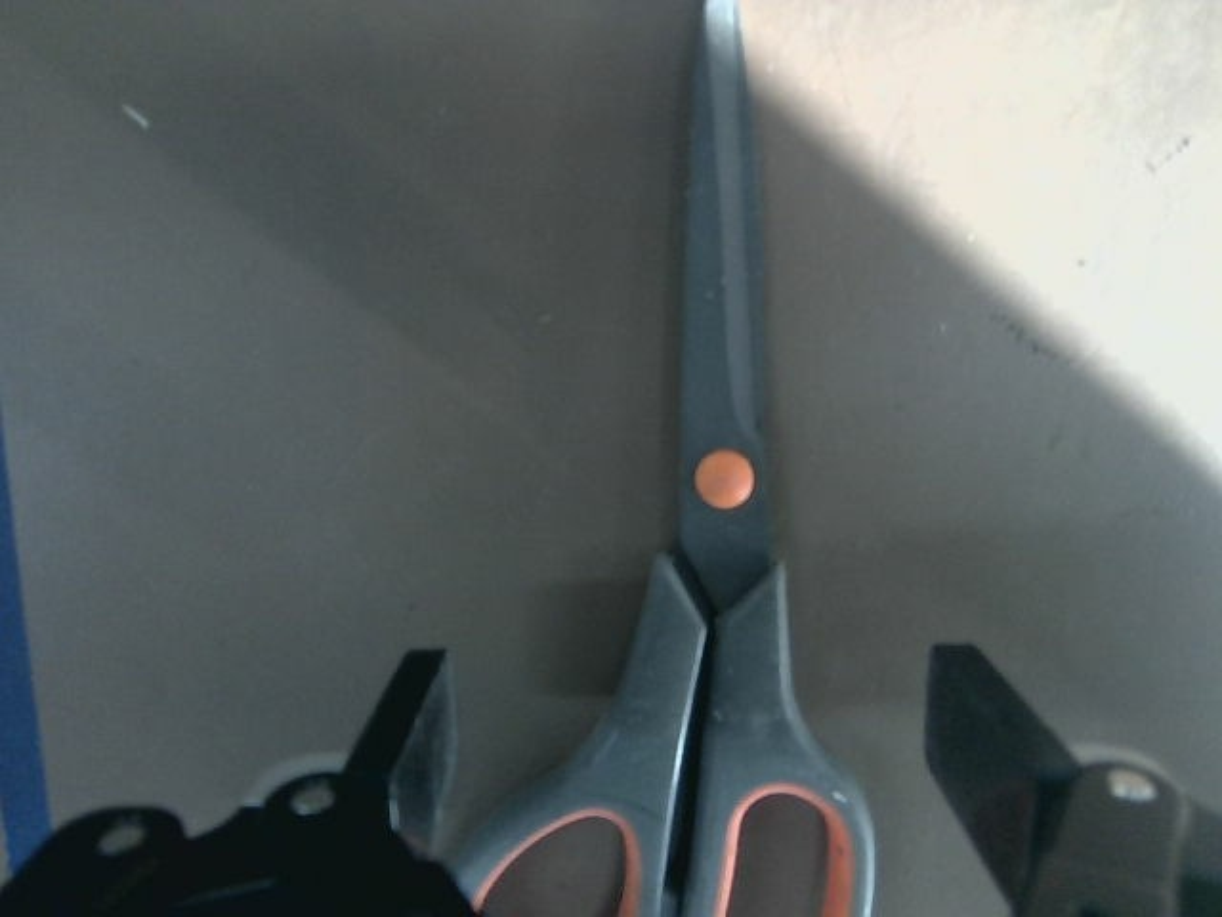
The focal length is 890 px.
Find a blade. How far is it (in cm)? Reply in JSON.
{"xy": [728, 549], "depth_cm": 15.6}
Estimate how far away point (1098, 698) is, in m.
0.165
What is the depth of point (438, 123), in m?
0.151
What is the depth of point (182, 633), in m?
0.168
